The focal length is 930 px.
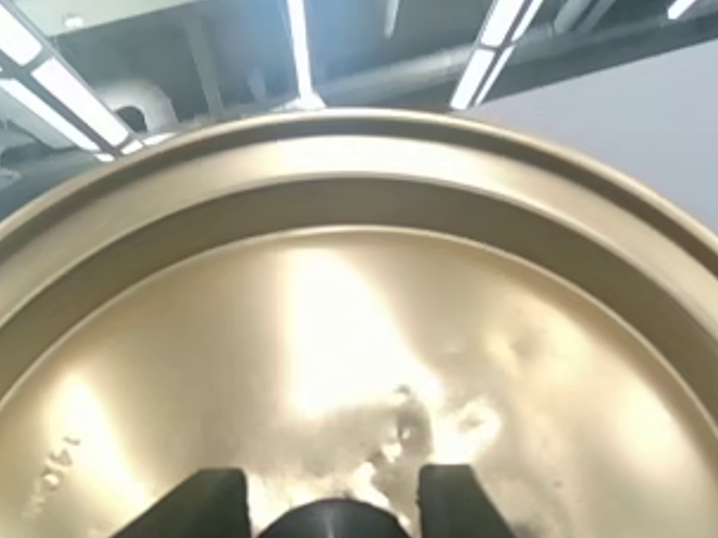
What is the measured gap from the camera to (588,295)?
157mm

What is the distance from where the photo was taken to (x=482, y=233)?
16.1cm

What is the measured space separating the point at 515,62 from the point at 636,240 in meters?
4.717

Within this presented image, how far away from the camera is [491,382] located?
6.05 inches

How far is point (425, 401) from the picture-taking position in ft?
0.502

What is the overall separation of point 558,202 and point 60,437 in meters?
0.092

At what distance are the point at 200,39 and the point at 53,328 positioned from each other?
4.136 m

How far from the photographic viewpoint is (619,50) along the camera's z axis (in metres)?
4.687

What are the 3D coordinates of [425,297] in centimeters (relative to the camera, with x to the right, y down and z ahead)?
(1.2, 0.5, 15.9)

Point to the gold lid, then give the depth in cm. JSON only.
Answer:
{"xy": [335, 432], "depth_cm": 15.2}

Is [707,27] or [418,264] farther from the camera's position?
[707,27]

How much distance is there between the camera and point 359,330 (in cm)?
15.8

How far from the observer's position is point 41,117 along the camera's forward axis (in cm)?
371.8

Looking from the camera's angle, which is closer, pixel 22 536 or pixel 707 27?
pixel 22 536

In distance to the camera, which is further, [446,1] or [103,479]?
[446,1]

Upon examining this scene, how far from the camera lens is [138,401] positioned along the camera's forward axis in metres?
0.158

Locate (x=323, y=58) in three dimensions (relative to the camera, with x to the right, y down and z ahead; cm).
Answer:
(-16.0, -100.5, 449.1)
